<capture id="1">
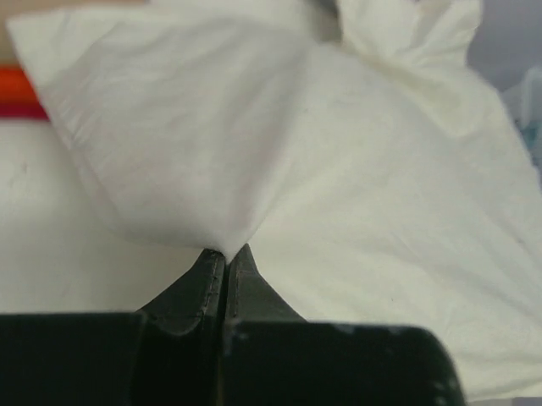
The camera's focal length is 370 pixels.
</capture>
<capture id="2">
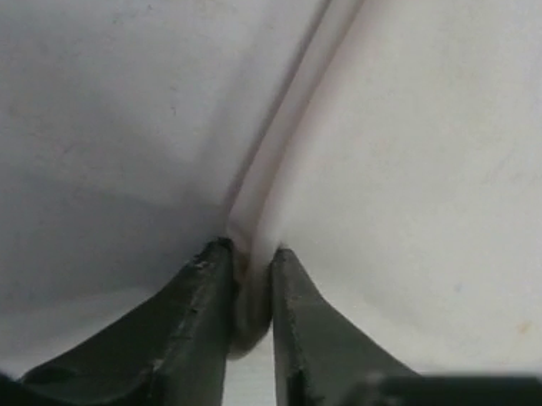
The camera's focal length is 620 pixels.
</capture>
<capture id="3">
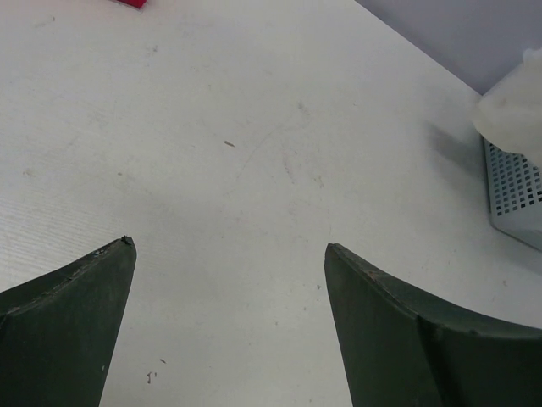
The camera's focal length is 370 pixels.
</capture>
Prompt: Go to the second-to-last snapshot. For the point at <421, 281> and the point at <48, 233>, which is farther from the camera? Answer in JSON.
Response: {"result": "point at <421, 281>"}

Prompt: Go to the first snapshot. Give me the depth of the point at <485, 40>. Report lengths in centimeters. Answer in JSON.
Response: {"result_cm": 57.6}

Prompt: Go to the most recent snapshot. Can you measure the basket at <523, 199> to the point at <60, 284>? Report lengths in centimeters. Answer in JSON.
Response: {"result_cm": 71.4}

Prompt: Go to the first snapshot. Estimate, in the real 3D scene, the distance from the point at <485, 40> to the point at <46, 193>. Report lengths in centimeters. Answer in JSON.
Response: {"result_cm": 63.6}

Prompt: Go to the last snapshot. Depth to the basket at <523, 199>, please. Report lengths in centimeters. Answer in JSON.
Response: {"result_cm": 63.1}

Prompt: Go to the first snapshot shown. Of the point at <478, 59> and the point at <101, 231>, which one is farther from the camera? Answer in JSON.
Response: {"result": "point at <478, 59>"}

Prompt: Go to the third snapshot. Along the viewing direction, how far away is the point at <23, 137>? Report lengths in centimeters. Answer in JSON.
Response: {"result_cm": 28.4}

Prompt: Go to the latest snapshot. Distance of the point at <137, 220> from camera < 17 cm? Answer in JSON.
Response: {"result": false}

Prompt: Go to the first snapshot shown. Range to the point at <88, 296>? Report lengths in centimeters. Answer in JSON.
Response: {"result_cm": 35.2}

